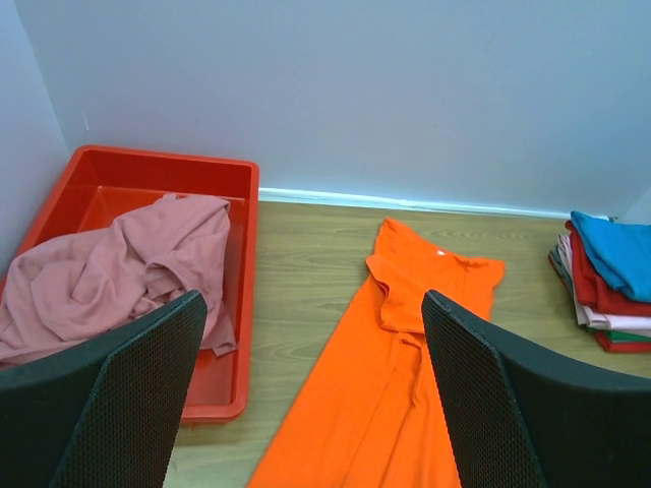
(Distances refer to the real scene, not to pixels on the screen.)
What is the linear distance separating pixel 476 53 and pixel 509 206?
39.1 cm

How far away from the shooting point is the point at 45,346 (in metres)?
0.394

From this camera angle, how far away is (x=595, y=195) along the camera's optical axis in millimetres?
898

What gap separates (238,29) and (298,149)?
0.222 m

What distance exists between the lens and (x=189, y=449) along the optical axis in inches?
17.91

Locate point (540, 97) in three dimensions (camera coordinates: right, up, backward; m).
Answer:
(0.369, 0.264, -0.684)

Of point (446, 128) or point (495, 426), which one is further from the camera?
point (446, 128)

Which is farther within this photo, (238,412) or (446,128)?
(446,128)

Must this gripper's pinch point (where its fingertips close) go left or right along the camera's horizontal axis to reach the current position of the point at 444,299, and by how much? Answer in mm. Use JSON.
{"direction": "right", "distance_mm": 45}

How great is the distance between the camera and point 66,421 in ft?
0.236

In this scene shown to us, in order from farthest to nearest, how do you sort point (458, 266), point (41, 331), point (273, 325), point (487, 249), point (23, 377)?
point (487, 249) → point (458, 266) → point (273, 325) → point (41, 331) → point (23, 377)

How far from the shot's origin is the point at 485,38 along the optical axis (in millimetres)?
596

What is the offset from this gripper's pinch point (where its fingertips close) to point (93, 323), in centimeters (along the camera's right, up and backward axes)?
(-24.7, -6.2, -27.6)

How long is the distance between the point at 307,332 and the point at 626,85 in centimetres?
68.9

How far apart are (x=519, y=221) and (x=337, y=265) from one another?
1.481ft

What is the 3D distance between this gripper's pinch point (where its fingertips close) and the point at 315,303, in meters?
0.477

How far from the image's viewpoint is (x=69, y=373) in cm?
7.4

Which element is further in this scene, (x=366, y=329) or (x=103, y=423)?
(x=366, y=329)

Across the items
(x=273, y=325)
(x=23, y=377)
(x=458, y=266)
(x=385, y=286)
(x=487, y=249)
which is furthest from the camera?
(x=487, y=249)

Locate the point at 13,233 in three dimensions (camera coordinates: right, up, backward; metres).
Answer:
(-0.413, 0.020, -0.518)

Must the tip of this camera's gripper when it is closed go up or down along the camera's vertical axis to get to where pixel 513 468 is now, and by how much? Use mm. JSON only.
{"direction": "down", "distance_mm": 25}

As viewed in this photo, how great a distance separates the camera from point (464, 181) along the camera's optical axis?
819mm

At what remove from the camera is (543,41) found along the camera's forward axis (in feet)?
1.996

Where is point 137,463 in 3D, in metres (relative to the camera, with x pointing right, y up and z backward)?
(-0.047, -0.053, -0.098)

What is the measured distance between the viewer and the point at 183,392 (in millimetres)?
128

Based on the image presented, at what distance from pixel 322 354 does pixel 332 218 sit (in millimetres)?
283

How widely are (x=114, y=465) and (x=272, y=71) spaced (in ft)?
1.988
